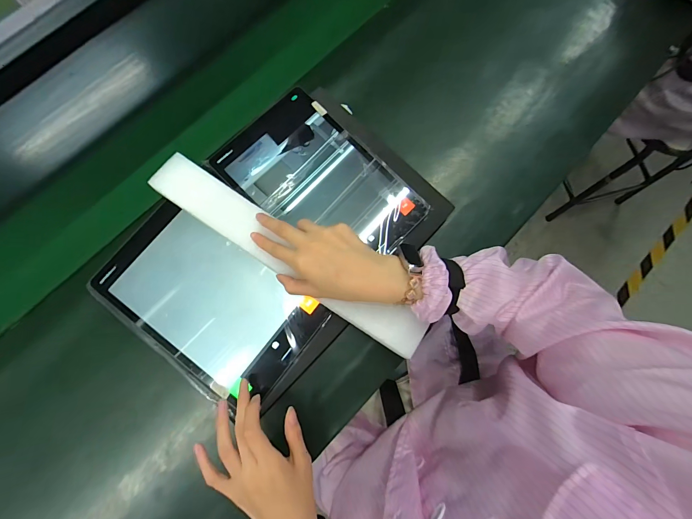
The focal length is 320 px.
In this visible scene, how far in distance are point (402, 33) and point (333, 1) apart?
134mm

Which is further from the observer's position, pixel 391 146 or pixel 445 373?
pixel 445 373

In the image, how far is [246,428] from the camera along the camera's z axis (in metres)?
0.33

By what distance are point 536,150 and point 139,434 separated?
2.300 feet

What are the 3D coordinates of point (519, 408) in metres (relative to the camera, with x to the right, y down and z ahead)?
(0.139, 0.119, 0.260)

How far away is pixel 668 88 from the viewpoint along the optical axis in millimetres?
753

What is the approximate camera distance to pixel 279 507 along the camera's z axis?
12.47 inches

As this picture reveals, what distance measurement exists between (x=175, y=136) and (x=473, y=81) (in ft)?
1.57

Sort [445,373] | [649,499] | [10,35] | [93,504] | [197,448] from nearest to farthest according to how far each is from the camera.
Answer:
[649,499] → [10,35] → [197,448] → [93,504] → [445,373]

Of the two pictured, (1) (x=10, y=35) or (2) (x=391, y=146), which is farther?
(2) (x=391, y=146)

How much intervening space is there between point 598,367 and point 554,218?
1799 mm

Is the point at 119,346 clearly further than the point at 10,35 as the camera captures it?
Yes

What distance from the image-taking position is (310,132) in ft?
1.51

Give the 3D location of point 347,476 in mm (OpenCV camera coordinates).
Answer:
(2, 257, 384)

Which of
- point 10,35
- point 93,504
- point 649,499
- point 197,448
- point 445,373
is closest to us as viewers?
point 649,499

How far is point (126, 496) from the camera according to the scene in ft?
1.32

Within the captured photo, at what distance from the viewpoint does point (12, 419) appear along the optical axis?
42.8 cm

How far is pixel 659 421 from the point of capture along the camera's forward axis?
0.18 metres

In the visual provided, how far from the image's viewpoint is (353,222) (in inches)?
17.41

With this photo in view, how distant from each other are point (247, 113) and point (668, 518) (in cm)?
60.4

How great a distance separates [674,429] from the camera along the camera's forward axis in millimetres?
177

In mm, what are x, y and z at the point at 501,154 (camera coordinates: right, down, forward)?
(241, -162, 502)

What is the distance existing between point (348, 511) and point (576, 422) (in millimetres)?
246
